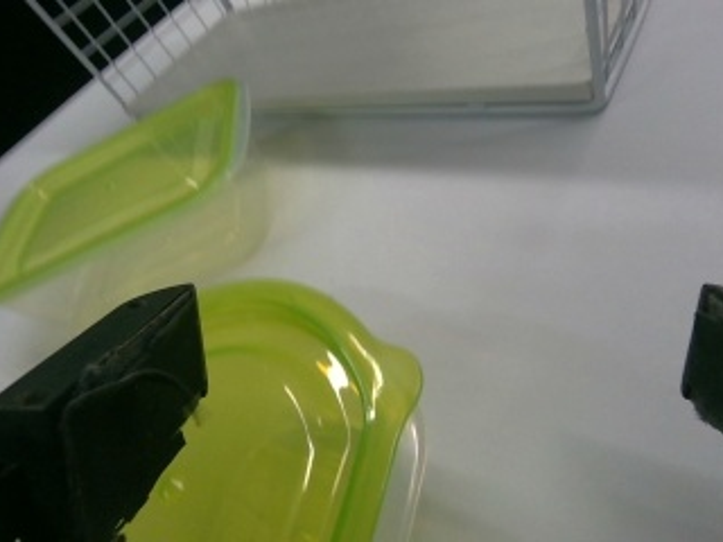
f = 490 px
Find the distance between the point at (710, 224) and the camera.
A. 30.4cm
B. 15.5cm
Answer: B
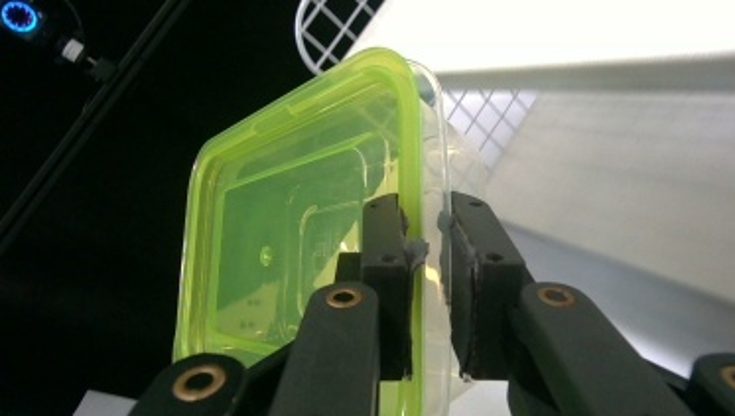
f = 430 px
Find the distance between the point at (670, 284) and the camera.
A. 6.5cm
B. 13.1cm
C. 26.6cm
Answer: C
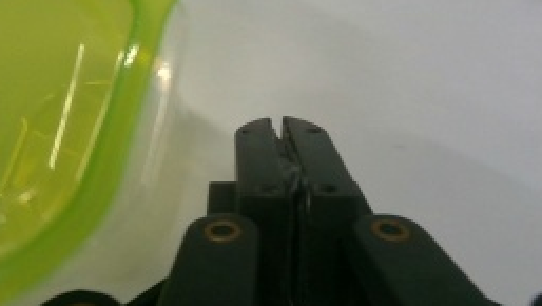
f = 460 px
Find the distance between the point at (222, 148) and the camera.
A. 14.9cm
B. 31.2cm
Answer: A
